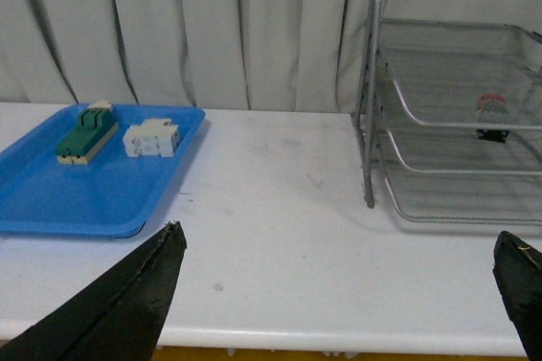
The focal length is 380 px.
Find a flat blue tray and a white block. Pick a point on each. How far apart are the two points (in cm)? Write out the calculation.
Flat blue tray: pixel (84, 184), depth ≈ 54.5 cm
White block: pixel (151, 138), depth ≈ 60.4 cm
Gap across the image ≈ 10.0 cm
Depth gap = 60.4 - 54.5 = 5.9 cm
Distance = √(gap across the image² + depth gap²) = √(10.0² + 5.9²) = 11.6 cm
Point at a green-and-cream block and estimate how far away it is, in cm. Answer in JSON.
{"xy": [86, 133], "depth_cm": 62.0}
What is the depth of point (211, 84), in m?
0.707
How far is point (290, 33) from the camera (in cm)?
66.2
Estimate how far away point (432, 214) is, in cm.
50.0
